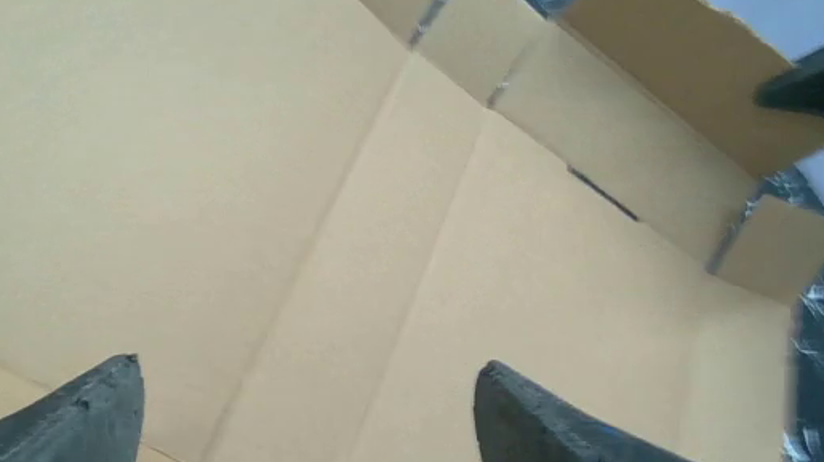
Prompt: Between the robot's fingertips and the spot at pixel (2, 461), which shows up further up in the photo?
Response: the robot's fingertips

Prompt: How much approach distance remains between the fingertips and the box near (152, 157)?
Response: approximately 15.7 centimetres

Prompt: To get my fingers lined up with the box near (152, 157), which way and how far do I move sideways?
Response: 7.0 centimetres to the left

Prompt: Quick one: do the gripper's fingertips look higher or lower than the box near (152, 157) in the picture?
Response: lower

